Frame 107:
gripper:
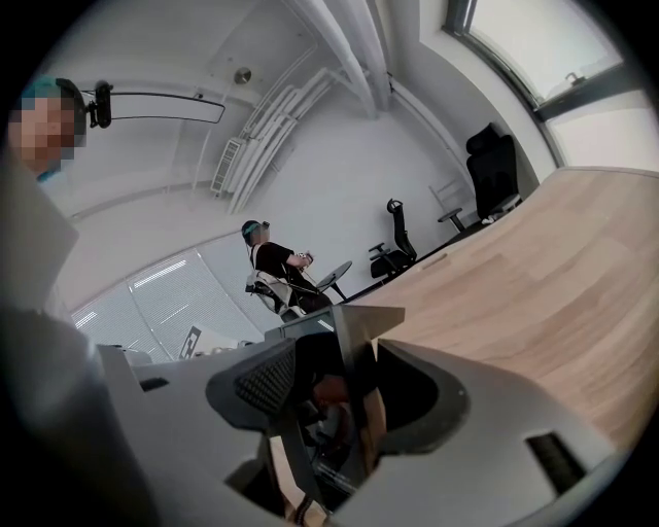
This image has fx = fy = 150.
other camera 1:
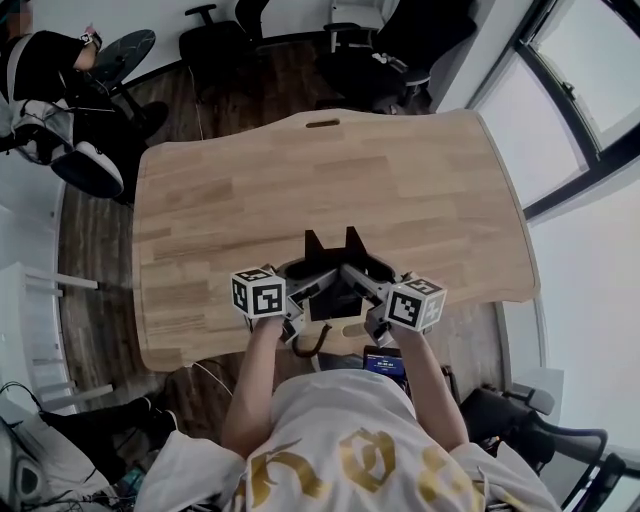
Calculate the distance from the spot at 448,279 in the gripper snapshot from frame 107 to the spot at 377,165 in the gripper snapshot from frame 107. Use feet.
6.4
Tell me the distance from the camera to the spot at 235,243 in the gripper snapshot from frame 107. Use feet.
7.7
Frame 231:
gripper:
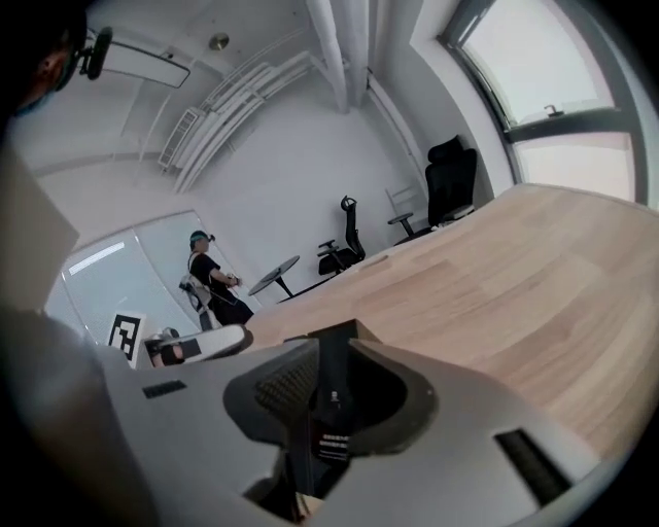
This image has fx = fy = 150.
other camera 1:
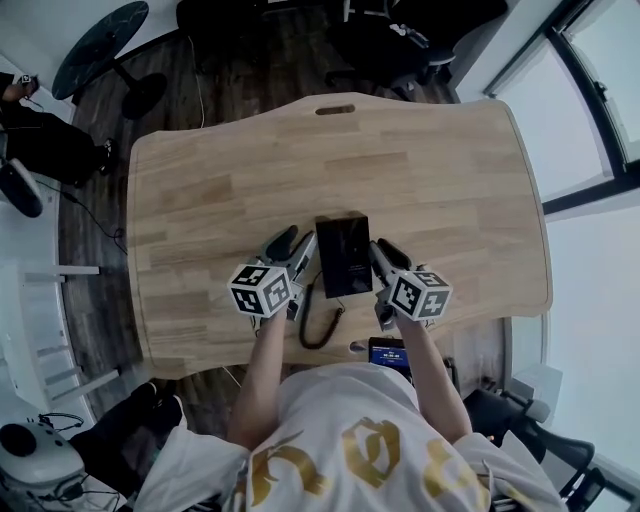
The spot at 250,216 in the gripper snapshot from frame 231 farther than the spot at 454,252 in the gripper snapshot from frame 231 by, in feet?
6.1
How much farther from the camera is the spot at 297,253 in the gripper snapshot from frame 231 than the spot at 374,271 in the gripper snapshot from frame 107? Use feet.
1.2
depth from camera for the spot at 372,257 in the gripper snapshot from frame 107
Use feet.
5.5
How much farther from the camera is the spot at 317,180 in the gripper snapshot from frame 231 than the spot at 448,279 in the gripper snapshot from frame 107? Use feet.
5.0
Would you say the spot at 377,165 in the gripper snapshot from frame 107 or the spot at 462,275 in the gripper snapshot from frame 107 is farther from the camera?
spot at 377,165 in the gripper snapshot from frame 107
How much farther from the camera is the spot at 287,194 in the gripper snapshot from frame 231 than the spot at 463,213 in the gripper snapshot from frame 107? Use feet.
1.7
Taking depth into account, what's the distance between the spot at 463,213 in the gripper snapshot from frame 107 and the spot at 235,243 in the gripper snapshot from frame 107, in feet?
10.8
